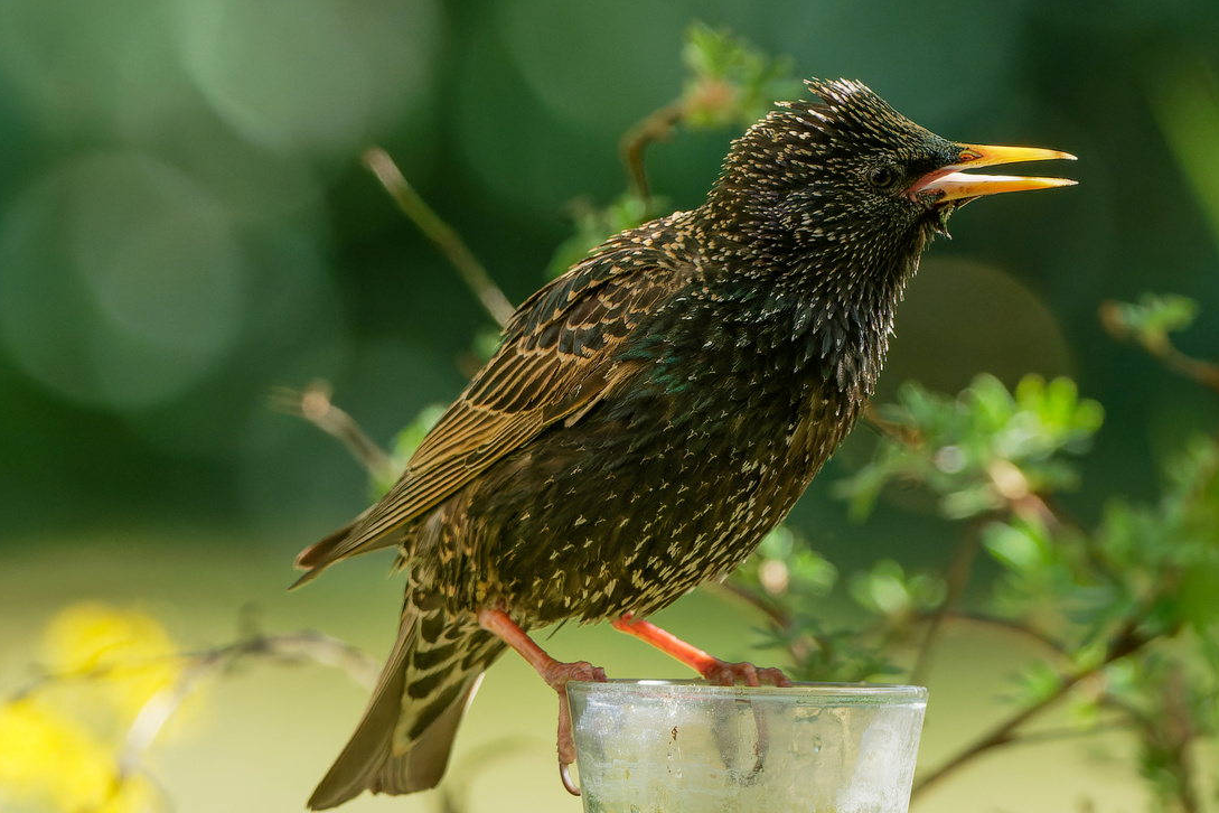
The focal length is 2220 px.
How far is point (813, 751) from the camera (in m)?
0.386
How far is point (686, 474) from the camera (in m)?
0.440
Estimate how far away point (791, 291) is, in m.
0.445
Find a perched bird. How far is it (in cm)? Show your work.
Location: (650, 419)
Edge pixels: (308, 805), (922, 131)
Size in pixels = sqrt((922 - 308)**2 + (805 - 131)**2) = 912 px
Real size ~ 18.7 cm
Depth = focal length * real size / size in pixels = 2220 * 18.7 / 912 = 45.5 cm
